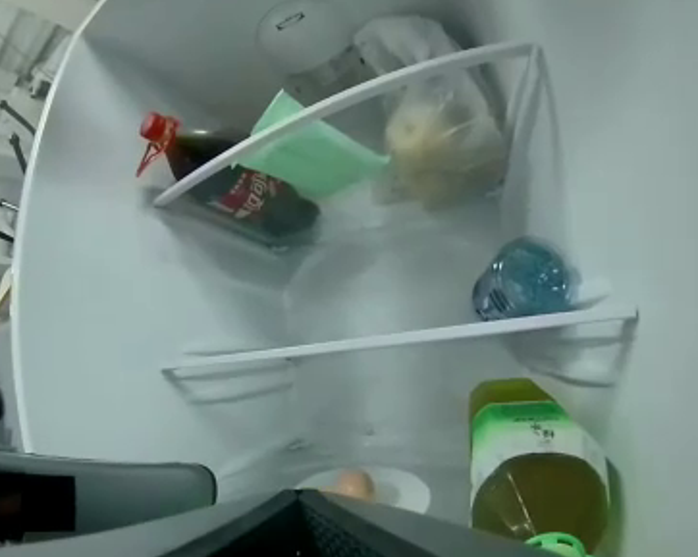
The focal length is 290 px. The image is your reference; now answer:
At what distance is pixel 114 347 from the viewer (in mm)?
225

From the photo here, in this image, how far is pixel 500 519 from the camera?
4.61 inches

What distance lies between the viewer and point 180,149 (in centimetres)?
29.0

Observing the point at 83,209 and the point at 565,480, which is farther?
the point at 83,209

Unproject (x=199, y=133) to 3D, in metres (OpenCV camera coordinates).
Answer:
(-0.155, -0.166, 0.295)

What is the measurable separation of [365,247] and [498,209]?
216 millimetres

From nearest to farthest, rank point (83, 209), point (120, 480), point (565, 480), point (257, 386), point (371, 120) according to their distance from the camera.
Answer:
point (120, 480) < point (565, 480) < point (83, 209) < point (257, 386) < point (371, 120)

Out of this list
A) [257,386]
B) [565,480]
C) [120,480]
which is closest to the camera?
[120,480]

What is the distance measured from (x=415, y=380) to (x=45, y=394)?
46.4 centimetres

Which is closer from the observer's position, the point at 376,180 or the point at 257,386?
the point at 257,386

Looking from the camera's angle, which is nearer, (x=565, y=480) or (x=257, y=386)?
(x=565, y=480)

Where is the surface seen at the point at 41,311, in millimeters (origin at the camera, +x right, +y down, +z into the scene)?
(-256, 10, 169)

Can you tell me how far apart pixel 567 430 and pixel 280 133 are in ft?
1.03

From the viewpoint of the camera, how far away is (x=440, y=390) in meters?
0.42

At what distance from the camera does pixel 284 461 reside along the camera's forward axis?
0.40 metres

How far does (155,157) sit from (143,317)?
0.541ft

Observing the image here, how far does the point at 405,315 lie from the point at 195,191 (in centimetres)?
34.1

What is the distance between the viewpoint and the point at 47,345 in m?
0.17

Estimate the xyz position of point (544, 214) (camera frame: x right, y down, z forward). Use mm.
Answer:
(195, -71, 282)

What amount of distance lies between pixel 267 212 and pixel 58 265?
0.27 meters

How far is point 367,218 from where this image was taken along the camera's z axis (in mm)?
512

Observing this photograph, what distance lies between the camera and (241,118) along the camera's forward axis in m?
0.46

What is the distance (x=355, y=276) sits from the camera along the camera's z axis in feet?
1.65
